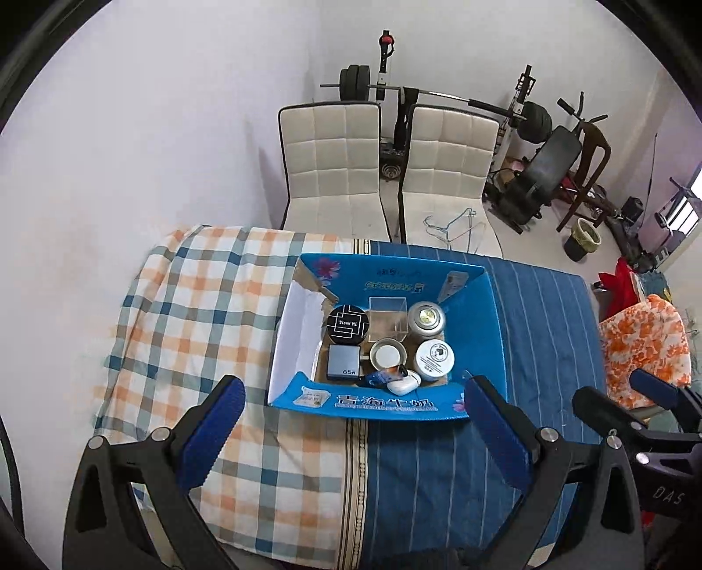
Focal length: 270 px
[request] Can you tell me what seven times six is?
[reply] Seven times six is forty-two.
[request] what is distance of the checked cloth seen at (198, 307) to the camera
Tell me briefly.
[reply] The checked cloth seen at (198, 307) sits about 19.8 in away.
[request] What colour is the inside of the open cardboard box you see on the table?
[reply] The inside walls are mostly bright blue.
[request] Checking: how far is the small open tin seen at (387, 354) from my camera right now? Tell me briefly.
[reply] 17.6 in or so.
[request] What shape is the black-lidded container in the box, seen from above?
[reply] It looks round from above.
[request] Tell me how far into the scene the point at (407, 386) sits, measured from the camera. Tell me briefly.
[reply] It's 15.9 in away.
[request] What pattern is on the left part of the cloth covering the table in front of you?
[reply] Checked plaid
